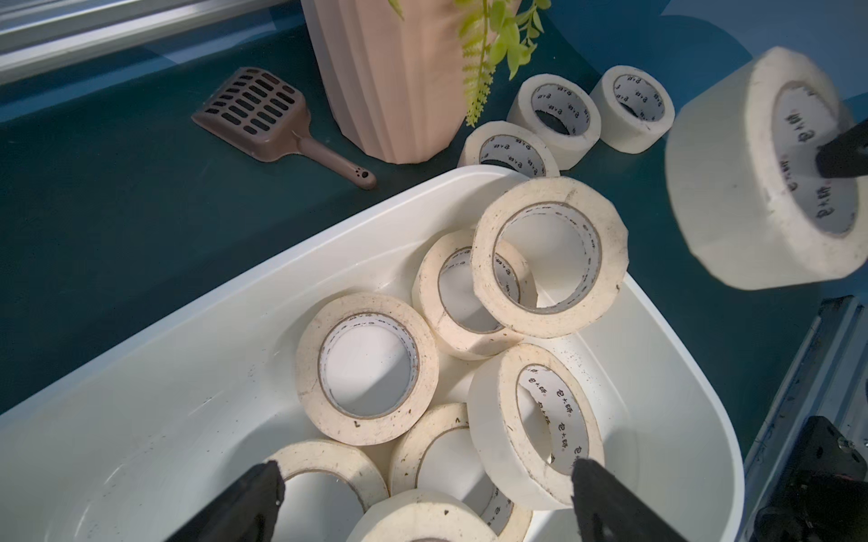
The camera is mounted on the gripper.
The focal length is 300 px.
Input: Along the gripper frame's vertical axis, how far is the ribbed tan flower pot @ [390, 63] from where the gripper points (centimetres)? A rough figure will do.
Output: Up: 12 centimetres.
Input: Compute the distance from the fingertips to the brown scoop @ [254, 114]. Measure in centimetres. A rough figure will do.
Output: 34 centimetres.
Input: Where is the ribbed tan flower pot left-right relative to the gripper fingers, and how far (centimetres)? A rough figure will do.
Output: Left: 3 centimetres.
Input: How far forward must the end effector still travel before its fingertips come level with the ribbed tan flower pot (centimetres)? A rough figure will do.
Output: 21 centimetres.
